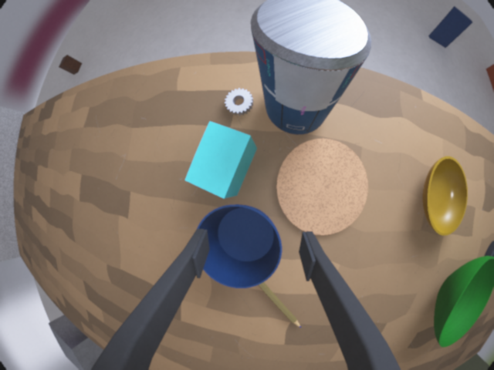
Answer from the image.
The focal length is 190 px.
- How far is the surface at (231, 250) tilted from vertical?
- around 90 degrees
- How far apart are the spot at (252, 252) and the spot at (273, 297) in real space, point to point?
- around 6.0 centimetres
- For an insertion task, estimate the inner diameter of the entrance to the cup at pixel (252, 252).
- around 6.9 centimetres
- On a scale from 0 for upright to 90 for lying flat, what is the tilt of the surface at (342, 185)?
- around 90 degrees
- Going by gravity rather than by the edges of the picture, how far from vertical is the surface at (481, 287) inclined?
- around 27 degrees
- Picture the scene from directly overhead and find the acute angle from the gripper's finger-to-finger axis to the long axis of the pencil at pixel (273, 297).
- around 51 degrees
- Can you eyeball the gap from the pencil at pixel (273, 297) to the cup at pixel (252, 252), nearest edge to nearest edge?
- around 1.5 centimetres
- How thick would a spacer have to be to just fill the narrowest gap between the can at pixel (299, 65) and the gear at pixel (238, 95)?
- around 1.3 centimetres
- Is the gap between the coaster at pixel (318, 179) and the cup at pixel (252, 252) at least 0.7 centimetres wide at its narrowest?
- yes
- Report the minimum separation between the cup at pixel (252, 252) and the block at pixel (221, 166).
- around 0.5 centimetres
